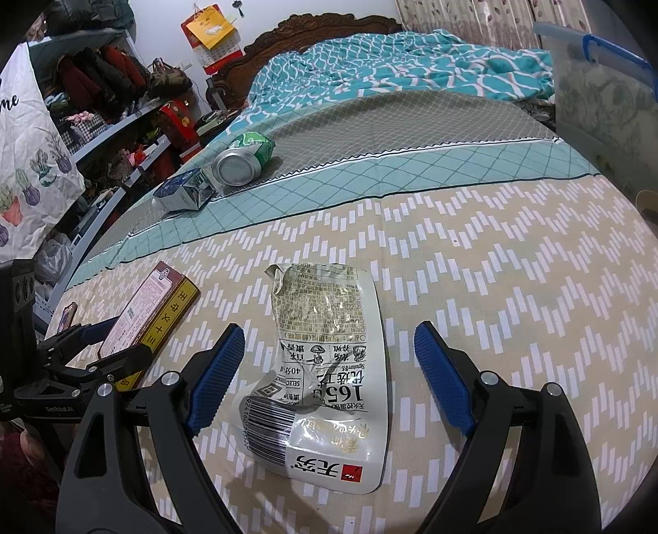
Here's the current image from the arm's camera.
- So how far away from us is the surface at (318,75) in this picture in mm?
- Depth: 1096 millimetres.
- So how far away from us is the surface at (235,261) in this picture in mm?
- Depth: 212 millimetres.
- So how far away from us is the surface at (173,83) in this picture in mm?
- Depth: 1392 millimetres.
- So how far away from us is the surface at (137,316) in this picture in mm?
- Depth: 170 millimetres.
